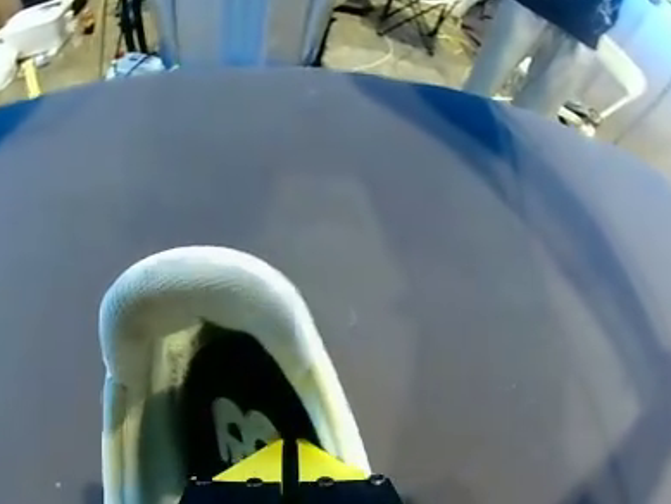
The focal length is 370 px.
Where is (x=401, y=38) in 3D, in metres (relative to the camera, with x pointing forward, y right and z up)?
(1.926, 0.427, 1.301)

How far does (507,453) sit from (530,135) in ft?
1.029

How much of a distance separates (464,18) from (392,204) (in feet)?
9.812

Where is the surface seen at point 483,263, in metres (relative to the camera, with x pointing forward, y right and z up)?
(0.239, 0.103, -0.005)

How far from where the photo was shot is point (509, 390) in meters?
0.200

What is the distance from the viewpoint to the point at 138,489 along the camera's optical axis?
0.071m

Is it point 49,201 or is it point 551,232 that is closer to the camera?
point 49,201

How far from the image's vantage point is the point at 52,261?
168mm

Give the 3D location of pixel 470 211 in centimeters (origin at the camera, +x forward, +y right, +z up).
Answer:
(25.9, 10.0, 3.2)

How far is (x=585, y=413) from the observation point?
0.208m

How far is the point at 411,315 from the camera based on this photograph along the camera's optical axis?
207 millimetres

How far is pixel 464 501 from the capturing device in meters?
0.162

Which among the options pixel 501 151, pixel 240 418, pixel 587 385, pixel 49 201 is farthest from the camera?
pixel 501 151

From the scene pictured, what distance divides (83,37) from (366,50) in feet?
5.208

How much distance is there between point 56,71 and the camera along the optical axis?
1.284 meters

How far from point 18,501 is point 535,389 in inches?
12.67

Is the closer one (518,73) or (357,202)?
(357,202)

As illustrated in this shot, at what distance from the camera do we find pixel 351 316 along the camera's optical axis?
197 millimetres

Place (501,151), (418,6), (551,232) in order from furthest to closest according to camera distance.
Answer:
(418,6) > (501,151) > (551,232)

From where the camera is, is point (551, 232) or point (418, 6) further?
point (418, 6)

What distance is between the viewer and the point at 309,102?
0.896ft

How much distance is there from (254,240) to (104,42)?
2.050 metres
